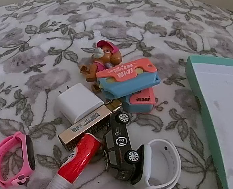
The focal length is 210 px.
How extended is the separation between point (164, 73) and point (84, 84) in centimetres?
11.6

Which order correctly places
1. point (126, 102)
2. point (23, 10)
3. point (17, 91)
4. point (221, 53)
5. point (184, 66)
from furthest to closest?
point (23, 10), point (221, 53), point (184, 66), point (17, 91), point (126, 102)

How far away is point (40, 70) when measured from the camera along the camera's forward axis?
12.14 inches

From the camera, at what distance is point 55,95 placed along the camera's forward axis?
27.4 centimetres

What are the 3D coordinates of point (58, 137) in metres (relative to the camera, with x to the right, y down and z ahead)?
(-0.062, 0.046, 0.215)

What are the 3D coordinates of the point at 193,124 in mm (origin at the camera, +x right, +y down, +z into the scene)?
(97, 32, 246)

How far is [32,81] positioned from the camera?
0.29 metres

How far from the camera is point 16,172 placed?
0.661ft

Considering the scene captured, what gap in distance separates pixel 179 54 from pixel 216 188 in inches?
8.28

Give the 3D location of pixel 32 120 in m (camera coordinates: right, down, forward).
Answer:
(-0.106, 0.031, 0.248)

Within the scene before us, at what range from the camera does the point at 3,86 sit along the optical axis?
0.946 feet

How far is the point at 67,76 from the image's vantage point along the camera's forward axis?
0.975ft

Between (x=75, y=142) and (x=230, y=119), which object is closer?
(x=75, y=142)

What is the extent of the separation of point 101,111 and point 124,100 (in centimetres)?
3.3

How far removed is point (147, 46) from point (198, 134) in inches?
6.61

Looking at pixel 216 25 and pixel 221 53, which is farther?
pixel 216 25

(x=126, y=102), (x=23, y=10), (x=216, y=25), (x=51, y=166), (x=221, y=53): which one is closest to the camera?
(x=51, y=166)

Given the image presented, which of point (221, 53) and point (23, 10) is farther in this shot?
point (23, 10)

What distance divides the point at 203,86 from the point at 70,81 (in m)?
0.19

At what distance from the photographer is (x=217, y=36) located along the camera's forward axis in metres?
0.37

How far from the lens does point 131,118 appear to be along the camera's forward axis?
25.0 centimetres

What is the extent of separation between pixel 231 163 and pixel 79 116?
18.6 centimetres

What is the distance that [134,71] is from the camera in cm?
24.4
